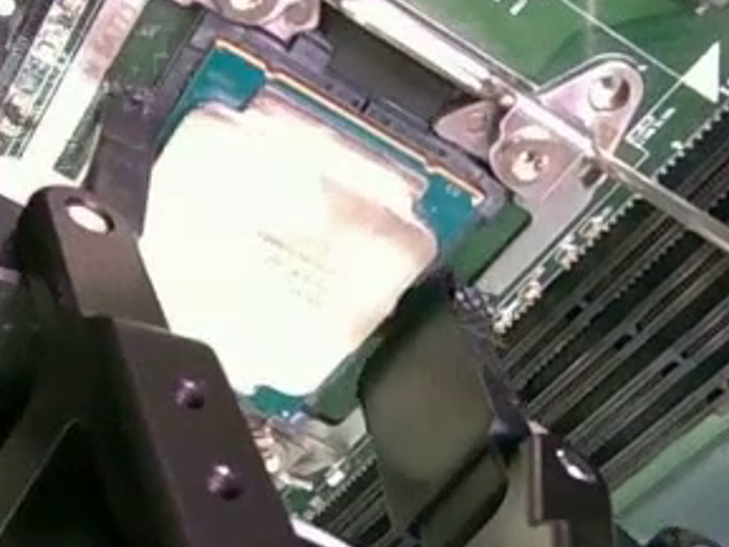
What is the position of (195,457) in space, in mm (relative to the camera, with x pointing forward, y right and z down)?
(76, -13, 14)

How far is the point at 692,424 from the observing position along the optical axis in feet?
0.598

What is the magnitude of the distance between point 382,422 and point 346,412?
0.098 ft

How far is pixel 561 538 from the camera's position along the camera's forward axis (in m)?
0.102

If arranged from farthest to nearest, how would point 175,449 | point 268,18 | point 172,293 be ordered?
point 172,293 > point 268,18 > point 175,449

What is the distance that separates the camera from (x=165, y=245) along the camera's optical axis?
14.7cm

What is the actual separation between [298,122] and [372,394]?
0.142 feet

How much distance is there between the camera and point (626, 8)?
140 millimetres

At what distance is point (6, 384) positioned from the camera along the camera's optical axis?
0.106 meters

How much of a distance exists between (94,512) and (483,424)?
0.196 ft

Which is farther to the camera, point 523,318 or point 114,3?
point 523,318

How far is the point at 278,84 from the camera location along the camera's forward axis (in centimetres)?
13.7

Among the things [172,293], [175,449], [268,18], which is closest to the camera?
[175,449]

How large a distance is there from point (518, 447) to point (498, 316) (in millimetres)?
50

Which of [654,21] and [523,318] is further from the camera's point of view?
[523,318]

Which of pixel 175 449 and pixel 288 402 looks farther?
pixel 288 402

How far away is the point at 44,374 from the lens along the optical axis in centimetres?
9.3

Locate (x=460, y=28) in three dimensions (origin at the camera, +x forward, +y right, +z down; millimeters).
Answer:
(140, 12, -33)

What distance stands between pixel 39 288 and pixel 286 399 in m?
0.074

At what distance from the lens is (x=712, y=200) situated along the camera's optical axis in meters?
0.155

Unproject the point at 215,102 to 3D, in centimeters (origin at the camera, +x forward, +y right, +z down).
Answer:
(13.6, -2.0, -2.3)

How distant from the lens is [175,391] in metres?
0.082

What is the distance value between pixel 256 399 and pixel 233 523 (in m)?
0.095
